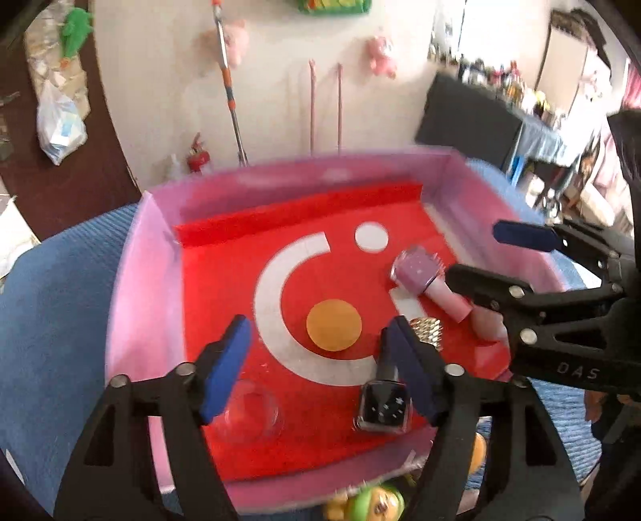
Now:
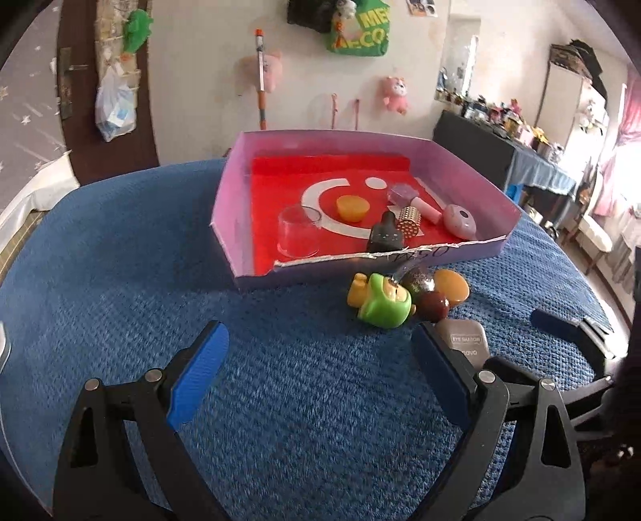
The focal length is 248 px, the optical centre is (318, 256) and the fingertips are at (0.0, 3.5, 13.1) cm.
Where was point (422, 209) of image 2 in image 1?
[442, 302]
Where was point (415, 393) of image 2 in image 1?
out of view
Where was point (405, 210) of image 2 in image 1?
[419, 324]
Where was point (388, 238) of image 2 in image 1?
[386, 416]
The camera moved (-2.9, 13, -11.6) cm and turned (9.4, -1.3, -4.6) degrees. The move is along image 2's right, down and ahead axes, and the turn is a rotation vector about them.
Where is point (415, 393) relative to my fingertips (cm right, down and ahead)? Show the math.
Match in image 1: out of view, so can't triangulate
Depth by eye ≈ 13.8 cm
Right of the camera ≈ 6.5 cm
Down from the camera ≈ 9.2 cm
Offset = (right, down, depth) - fingertips = (6.5, 9.2, 13.8) - (0.0, 3.5, 13.1) = (6.5, 5.7, 0.7) cm
If I closed now, would that point be between the fingertips? no
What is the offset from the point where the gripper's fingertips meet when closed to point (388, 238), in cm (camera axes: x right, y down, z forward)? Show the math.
Match in image 1: (386, 416)
Lens distortion: too large to triangulate
Depth by eye ≈ 21.8 cm
Right of the camera = (x - centre x) × depth / focal length = (388 - 318) × 21.8 / 248 = 6.2 cm
Down from the camera = (y - centre y) × depth / focal length = (238 - 256) × 21.8 / 248 = -1.6 cm
Offset = (right, down, depth) - fingertips = (6.2, -1.6, 21.8) - (0.0, 3.5, 13.1) = (6.2, -5.1, 8.7) cm
If I closed now, would that point be between the fingertips? no
